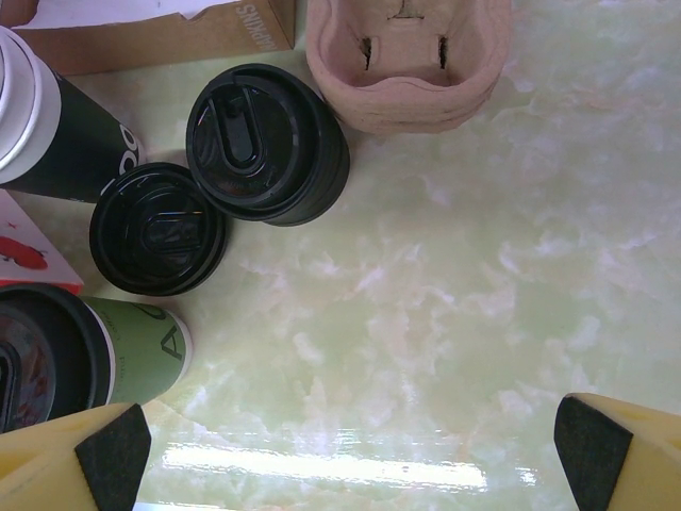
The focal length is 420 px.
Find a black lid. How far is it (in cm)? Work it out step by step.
Location: (160, 238)
Endpoints: (114, 183), (196, 285)
Apparent size = √((196 − 114)² + (285 − 183)²) = 131 px
Physical size ≈ 9.2 cm
Distance from the camera = focal length × physical size ÷ apparent size = 420 × 9.2 ÷ 131 = 29.5 cm
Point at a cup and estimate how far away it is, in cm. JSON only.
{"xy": [69, 151], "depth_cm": 24.1}
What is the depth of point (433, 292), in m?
0.28
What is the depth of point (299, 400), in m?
0.28
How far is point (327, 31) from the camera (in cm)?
22.2
